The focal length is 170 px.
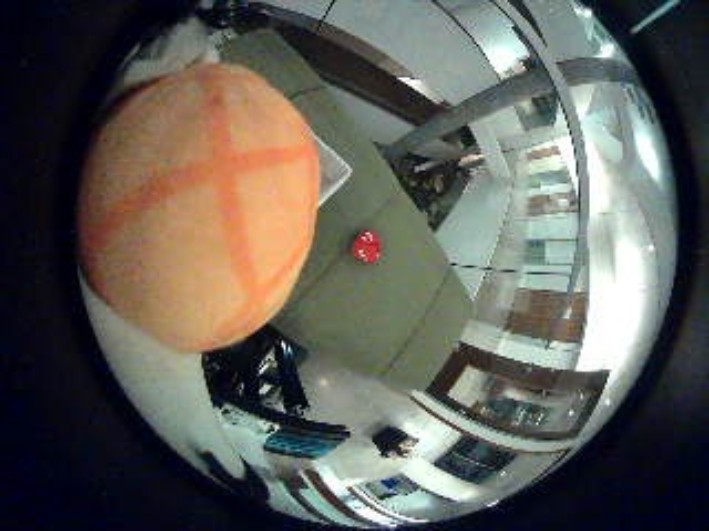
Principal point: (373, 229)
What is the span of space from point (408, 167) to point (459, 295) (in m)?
4.881

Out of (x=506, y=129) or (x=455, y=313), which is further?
(x=506, y=129)

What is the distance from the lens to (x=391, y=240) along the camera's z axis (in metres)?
0.694

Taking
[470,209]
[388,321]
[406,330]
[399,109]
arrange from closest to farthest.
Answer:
1. [388,321]
2. [406,330]
3. [470,209]
4. [399,109]

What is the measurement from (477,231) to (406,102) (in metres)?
3.756

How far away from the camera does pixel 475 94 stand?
3.004 meters

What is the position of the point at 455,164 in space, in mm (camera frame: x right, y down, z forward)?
(2970, -2197, 5689)

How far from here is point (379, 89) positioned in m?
3.472

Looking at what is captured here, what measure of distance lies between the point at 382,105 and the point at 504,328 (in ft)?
17.145

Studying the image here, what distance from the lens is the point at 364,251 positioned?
557mm

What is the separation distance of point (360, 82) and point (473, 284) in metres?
4.772

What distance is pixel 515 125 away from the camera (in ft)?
11.792

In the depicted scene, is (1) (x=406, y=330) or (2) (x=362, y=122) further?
(2) (x=362, y=122)

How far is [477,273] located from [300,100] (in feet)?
9.548

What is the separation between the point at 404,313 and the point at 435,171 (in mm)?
5939

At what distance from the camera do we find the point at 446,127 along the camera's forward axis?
3.956 meters

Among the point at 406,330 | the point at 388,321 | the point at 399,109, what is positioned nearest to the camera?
the point at 388,321

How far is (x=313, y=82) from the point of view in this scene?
0.539m

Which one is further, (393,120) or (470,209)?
(393,120)

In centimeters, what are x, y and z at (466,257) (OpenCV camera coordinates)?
(160.4, 60.4, 270.6)

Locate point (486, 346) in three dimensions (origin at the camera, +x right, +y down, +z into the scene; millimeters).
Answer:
(1357, 1507, 1498)

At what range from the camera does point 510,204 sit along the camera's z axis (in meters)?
3.059

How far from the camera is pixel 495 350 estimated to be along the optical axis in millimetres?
1377
